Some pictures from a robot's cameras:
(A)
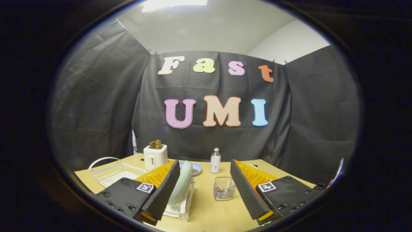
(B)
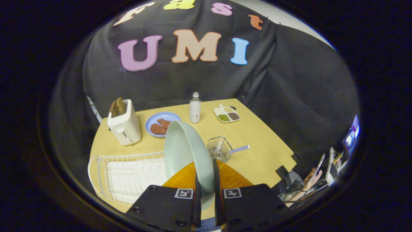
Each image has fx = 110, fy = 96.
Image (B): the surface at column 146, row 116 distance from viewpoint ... 24.7 in
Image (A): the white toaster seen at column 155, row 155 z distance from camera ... 19.9 in
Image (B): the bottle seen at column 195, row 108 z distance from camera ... 21.7 in
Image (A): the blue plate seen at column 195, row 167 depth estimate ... 26.7 in
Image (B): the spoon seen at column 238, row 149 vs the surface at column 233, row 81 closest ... the spoon seen at column 238, row 149
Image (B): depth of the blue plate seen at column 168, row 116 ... 25.0 in
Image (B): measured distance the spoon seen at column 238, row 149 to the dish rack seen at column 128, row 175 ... 18.8 in
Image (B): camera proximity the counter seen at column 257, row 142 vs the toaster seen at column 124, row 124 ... the toaster
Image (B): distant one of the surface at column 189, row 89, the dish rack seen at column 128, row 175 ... the surface at column 189, row 89
